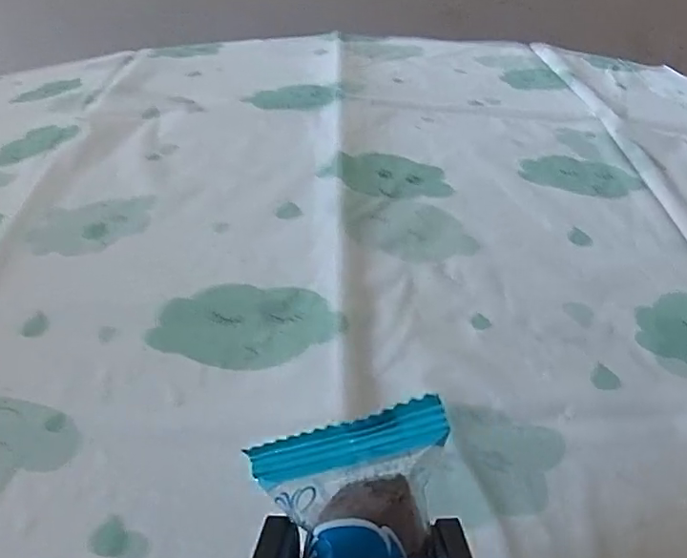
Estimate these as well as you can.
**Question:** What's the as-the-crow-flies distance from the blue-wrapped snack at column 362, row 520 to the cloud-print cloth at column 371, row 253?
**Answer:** 15.2 cm.

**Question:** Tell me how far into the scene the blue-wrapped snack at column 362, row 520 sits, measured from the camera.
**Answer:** 10.3 cm.

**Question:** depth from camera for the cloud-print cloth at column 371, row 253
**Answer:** 24.4 cm.

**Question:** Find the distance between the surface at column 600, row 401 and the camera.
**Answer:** 18.4 cm.

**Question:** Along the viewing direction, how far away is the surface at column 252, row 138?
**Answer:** 32.9 cm.

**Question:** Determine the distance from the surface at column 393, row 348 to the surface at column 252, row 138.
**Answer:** 17.9 cm.

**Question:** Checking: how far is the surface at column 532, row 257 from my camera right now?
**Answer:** 24.4 cm.

